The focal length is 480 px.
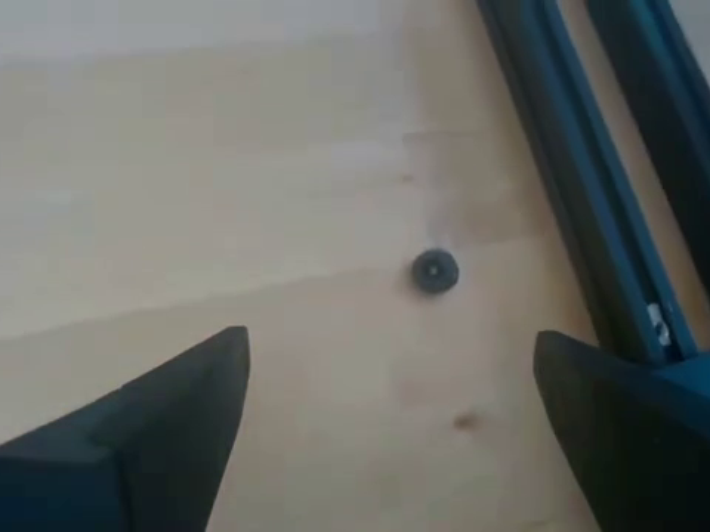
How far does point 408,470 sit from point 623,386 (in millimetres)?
102

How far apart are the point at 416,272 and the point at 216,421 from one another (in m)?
0.104

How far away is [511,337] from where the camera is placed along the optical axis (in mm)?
177

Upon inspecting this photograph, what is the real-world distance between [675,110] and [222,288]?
195 millimetres

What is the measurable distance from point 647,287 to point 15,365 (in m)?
0.218

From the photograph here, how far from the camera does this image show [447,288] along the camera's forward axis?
17.1 cm

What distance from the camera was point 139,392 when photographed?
0.235 feet

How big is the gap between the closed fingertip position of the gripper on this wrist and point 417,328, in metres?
0.065

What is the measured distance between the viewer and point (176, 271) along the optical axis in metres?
0.167

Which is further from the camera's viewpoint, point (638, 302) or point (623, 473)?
point (638, 302)

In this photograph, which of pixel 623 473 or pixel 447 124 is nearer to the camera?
pixel 623 473

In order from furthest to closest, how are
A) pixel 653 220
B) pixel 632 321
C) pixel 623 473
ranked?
1. pixel 653 220
2. pixel 632 321
3. pixel 623 473

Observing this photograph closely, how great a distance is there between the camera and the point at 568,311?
0.602 ft

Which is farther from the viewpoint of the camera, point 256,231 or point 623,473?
point 256,231

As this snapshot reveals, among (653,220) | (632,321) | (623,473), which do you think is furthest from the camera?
(653,220)

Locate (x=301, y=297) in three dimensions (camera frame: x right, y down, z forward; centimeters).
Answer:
(-1.9, 1.1, 17.1)

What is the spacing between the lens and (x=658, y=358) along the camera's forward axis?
0.162 m

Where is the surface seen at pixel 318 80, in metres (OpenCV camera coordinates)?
(-0.015, -0.076, 0.197)

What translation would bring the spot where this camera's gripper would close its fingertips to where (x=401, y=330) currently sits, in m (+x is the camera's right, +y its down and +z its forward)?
(0.007, 0.004, 0.063)

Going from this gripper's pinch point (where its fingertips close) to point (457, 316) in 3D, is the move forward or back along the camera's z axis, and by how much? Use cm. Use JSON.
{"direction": "forward", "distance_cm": 6.7}

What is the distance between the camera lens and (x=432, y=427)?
6.44 inches

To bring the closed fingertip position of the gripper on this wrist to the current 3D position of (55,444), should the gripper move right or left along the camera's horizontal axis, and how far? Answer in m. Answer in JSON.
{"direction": "left", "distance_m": 0.046}

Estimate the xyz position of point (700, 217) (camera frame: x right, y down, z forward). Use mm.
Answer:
(136, -19, 188)

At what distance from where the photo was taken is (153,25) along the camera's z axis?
0.193 meters

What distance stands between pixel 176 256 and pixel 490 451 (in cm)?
12.8

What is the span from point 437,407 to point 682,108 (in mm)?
159

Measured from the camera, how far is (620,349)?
0.568 ft
